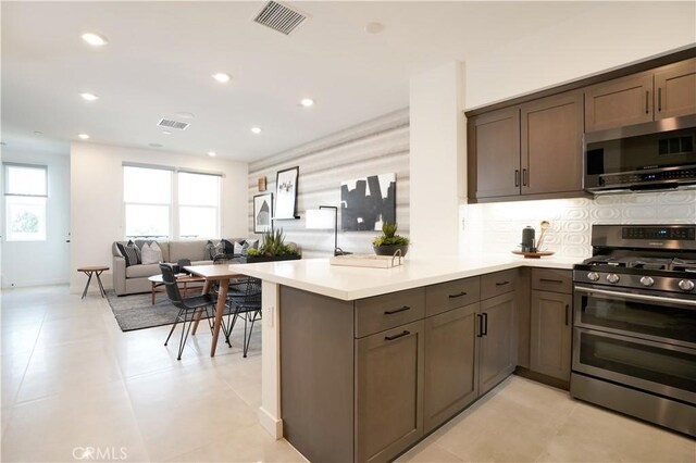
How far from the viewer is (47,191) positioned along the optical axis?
7.00 m

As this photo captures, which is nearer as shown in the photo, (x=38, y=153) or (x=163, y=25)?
(x=163, y=25)

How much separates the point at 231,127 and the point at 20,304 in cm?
426

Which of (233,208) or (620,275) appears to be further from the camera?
(233,208)

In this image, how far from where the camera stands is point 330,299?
153 centimetres

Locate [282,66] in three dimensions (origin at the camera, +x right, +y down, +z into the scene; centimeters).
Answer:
(-64, -160, 323)

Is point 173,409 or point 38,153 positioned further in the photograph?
point 38,153

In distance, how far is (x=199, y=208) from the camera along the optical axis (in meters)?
7.50

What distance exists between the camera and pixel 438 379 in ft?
5.99

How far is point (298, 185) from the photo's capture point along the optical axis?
6.28m

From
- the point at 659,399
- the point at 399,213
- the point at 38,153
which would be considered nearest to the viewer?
the point at 659,399

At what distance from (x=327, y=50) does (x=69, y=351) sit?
370 centimetres

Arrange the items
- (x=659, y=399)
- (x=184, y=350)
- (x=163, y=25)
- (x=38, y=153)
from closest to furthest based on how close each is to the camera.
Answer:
(x=659, y=399) → (x=163, y=25) → (x=184, y=350) → (x=38, y=153)

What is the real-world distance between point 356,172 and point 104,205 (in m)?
4.94

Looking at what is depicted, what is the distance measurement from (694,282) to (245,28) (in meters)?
3.40

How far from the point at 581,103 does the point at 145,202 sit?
7.33m

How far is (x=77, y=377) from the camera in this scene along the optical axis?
263 cm

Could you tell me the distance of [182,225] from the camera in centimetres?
725

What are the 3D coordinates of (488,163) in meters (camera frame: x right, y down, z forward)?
(1.30, -0.63, 3.07)

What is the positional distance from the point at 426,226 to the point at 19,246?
26.6 ft

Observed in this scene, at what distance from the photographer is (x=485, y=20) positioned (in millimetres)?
2523

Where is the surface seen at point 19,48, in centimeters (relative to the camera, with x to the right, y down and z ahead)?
(-284, -158, 287)

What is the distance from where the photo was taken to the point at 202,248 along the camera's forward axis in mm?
7000
